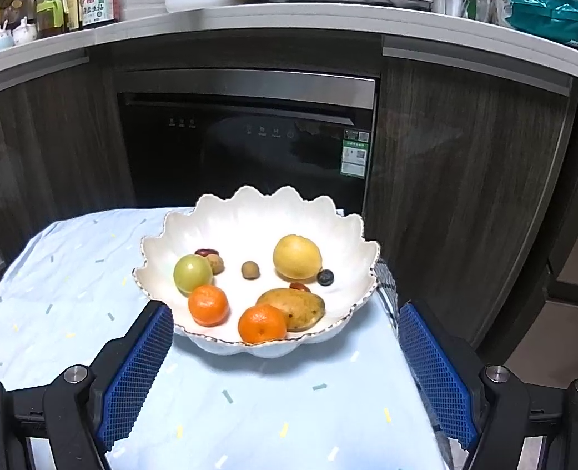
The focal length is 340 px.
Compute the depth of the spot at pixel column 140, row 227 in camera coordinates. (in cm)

53.7

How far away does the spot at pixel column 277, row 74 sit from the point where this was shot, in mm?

539

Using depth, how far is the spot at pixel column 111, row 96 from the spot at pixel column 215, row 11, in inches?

15.1

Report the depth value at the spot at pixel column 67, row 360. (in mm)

319

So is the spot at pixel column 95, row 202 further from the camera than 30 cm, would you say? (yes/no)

Yes.

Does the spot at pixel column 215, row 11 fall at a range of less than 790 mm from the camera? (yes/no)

Yes.

